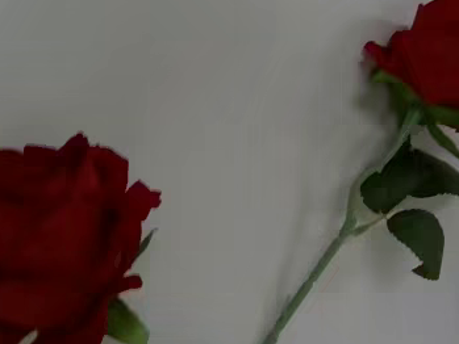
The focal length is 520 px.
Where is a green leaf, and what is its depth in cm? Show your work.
Position in the image: (422, 234)
Edge pixels: (405, 211), (440, 270)
Size in the image = √((440 − 405)² + (270 − 211)²) = 69 px
Real size ≈ 3.8 cm
Distance = focal length × real size ÷ size in the image = 520 × 3.8 ÷ 69 = 28.6 cm
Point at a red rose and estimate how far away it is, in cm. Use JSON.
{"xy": [51, 243], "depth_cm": 16.9}
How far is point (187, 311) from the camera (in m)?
0.27
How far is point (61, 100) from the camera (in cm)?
23.6
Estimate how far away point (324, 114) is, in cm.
30.8
